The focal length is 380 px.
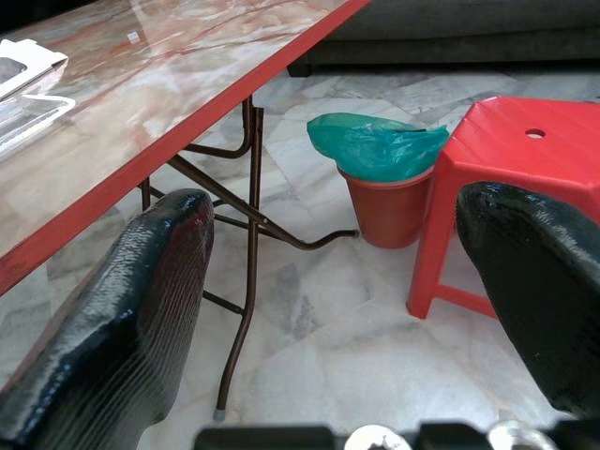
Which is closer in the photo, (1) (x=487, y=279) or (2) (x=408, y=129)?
(1) (x=487, y=279)

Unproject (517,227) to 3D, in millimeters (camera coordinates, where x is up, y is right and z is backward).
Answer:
(-1, 43, -74)

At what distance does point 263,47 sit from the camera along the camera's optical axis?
36.6cm

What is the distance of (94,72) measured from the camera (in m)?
0.426

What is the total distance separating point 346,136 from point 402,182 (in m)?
0.162

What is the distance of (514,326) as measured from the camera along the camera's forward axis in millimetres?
81

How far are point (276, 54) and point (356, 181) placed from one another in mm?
553

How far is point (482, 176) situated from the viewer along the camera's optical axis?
0.604 meters

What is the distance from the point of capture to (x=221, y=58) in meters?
0.366

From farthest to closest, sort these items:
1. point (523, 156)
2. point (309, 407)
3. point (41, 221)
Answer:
point (309, 407)
point (523, 156)
point (41, 221)

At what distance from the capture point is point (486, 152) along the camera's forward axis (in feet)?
2.052

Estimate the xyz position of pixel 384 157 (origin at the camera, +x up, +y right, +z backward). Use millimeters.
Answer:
(141, 192, -839)

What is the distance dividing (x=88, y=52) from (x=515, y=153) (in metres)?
0.654

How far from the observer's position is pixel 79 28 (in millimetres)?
683

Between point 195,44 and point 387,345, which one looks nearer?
point 195,44

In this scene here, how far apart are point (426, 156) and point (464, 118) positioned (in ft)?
0.454

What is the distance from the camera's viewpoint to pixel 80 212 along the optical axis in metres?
0.229

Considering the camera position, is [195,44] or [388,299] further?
[388,299]

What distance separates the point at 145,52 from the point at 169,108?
19.1cm

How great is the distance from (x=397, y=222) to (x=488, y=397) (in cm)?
41.5

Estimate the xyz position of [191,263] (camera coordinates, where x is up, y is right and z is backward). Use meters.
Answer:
(-0.009, -0.023, -0.082)

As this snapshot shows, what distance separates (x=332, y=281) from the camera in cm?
98.7

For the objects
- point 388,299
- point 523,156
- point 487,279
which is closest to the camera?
point 487,279
